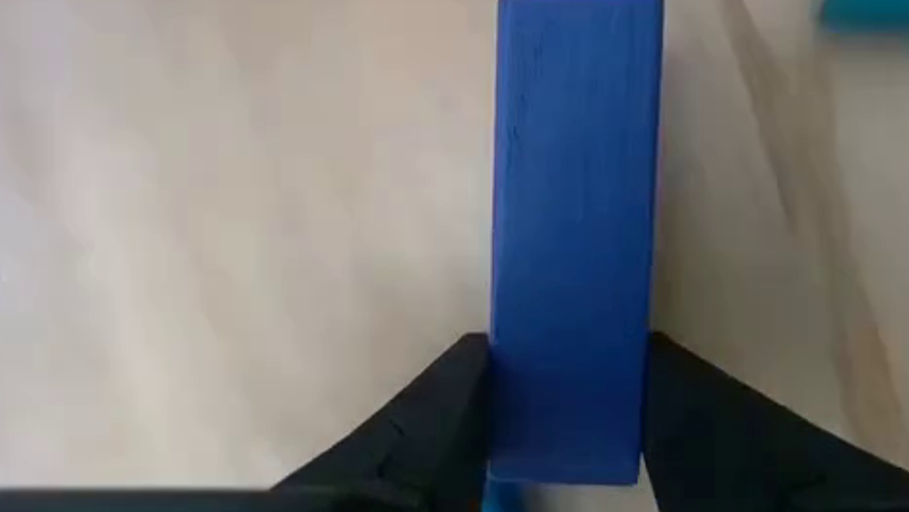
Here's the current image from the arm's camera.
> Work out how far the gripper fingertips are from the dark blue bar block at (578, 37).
55 millimetres from the fingertips.
